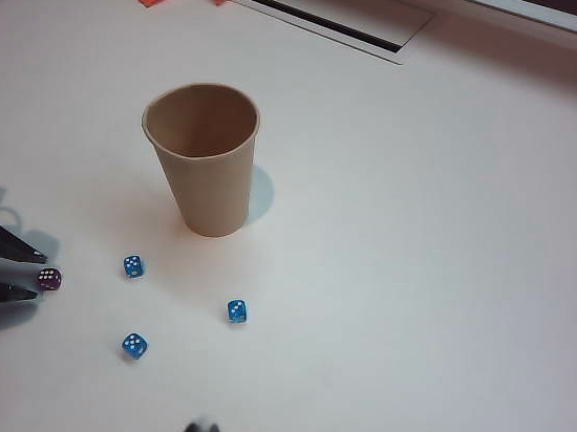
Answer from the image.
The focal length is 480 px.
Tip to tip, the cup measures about 10.5 cm.
